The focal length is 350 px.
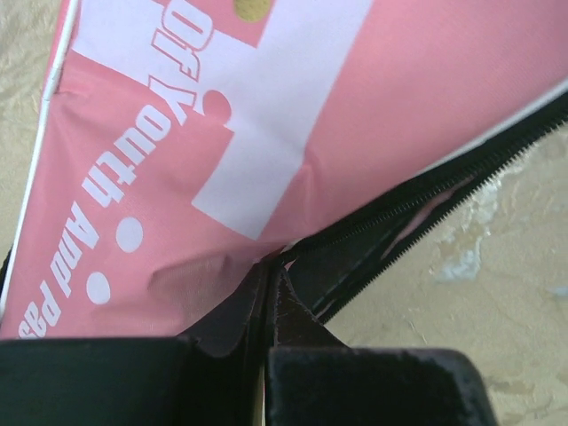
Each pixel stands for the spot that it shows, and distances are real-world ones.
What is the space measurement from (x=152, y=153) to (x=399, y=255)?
0.113 metres

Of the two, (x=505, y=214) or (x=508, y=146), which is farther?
(x=505, y=214)

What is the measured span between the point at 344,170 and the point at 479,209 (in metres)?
0.070

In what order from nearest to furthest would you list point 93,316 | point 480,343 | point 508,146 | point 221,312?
point 221,312 → point 508,146 → point 93,316 → point 480,343

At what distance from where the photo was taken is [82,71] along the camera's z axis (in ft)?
0.449

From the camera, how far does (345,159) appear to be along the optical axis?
123 mm

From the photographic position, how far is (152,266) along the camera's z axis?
133 millimetres

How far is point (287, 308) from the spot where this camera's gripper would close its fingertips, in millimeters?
52

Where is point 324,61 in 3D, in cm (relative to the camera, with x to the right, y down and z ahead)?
(1.2, -5.2, 11.7)

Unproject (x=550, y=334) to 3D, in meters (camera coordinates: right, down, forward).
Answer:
(0.126, 0.057, 0.165)

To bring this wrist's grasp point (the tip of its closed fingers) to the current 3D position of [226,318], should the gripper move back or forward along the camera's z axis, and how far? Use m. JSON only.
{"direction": "back", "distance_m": 0.059}

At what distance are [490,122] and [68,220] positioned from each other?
162 millimetres

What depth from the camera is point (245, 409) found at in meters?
0.065

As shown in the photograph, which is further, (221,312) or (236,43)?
(236,43)

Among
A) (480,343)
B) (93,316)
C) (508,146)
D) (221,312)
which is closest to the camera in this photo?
(221,312)

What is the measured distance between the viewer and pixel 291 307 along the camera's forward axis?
0.320 feet

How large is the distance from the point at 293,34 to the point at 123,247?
0.329ft

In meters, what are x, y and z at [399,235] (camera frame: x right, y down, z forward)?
(0.046, 0.008, 0.144)

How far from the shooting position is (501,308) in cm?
16.3

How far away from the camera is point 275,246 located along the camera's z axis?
133 mm

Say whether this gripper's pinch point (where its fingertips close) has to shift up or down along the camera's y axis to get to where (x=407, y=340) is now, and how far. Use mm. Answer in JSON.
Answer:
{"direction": "down", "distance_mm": 38}

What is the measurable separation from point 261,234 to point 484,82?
9.1cm

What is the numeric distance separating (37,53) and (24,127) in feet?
0.113

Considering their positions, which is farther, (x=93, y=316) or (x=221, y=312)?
(x=93, y=316)

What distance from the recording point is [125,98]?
0.439 feet

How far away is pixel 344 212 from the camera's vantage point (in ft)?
0.431

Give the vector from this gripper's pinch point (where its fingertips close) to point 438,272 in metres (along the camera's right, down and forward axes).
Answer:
(0.078, 0.002, 0.013)
